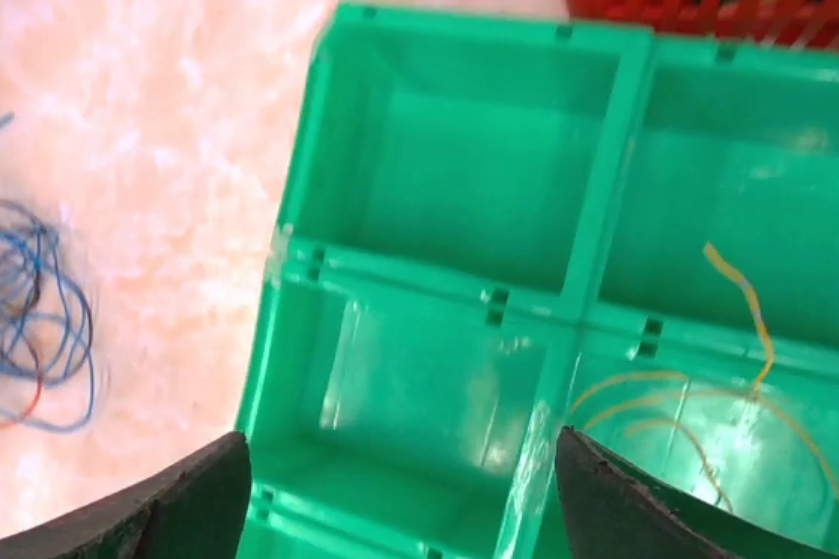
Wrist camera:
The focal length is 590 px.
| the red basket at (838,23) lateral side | right |
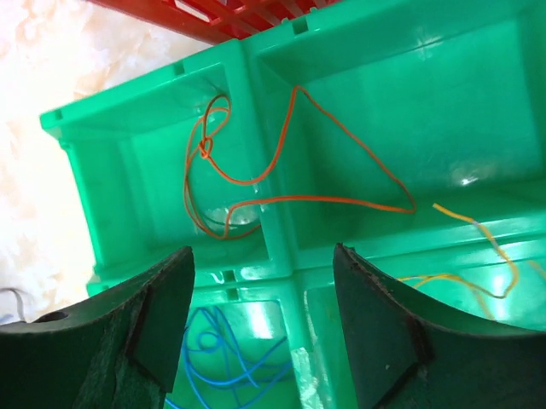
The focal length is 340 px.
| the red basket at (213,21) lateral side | left |
